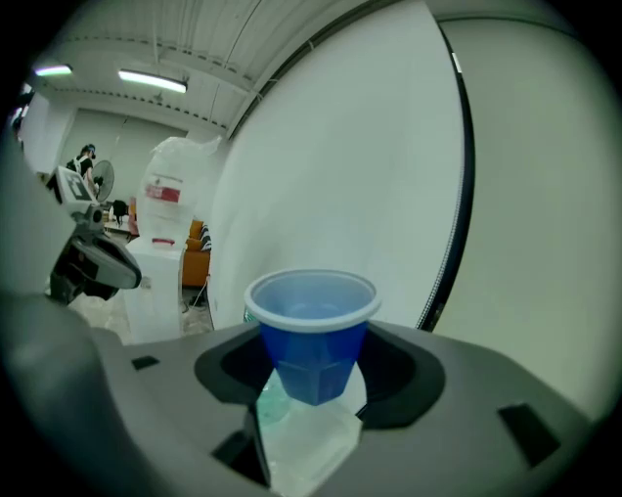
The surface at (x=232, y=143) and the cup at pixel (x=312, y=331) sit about 3923 millimeters from each other.
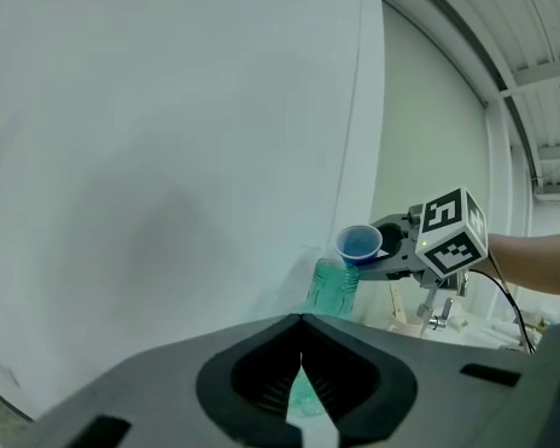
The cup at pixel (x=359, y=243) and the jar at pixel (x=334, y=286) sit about 107 millimeters from each other.
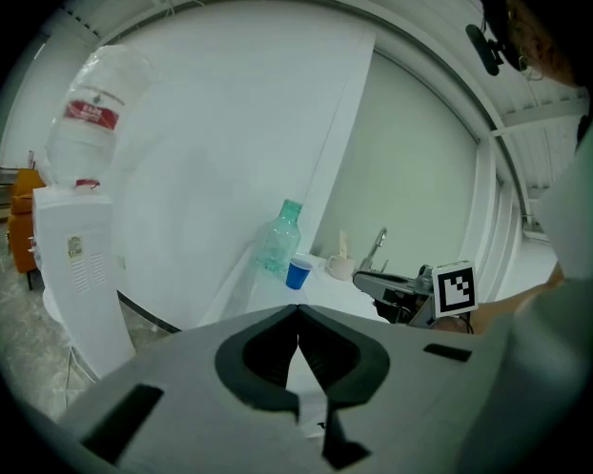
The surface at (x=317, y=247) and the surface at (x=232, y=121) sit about 757 millimeters from each other.
